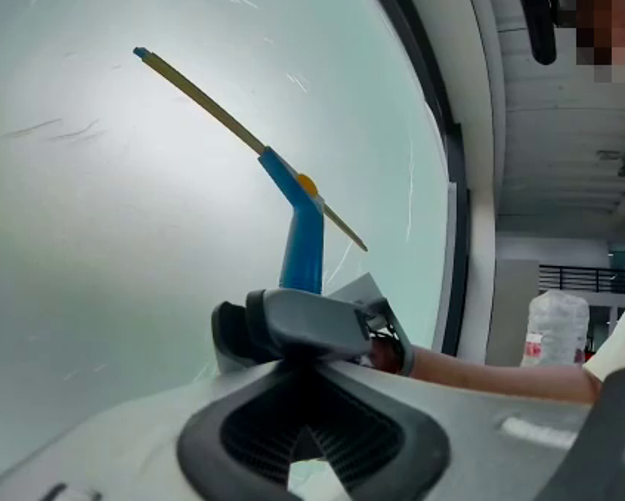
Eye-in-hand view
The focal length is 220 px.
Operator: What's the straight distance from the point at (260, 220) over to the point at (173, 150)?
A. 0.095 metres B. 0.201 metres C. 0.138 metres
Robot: A
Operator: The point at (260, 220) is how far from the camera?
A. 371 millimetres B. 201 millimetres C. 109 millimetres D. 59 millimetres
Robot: B
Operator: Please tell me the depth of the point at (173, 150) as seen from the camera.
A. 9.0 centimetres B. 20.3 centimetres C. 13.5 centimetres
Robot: C
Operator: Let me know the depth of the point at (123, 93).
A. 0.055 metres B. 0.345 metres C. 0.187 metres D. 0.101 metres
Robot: D
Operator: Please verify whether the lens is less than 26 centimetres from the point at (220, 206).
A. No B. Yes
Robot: B
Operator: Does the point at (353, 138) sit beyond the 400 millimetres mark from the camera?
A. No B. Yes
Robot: A
